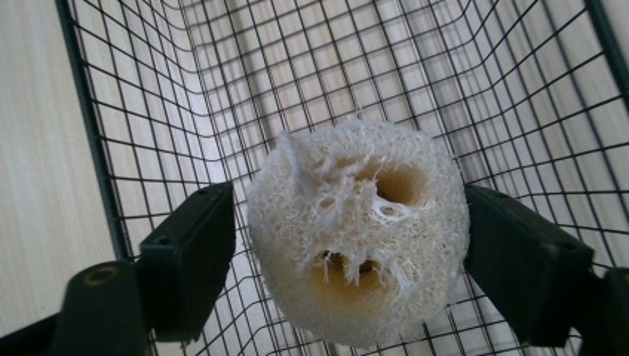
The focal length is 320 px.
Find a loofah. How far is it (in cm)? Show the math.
Location: (359, 218)
Endpoints: (256, 254), (465, 212)
Size in the image = sqrt((465 - 256)^2 + (254 - 212)^2) = 213 px
Actual size ≈ 5.6 cm
Distance from the camera = focal length * actual size / size in the image = 320 * 5.6 / 213 = 8.4 cm
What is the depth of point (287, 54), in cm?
17.4
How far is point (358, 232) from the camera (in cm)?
8.4
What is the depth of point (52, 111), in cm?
19.8
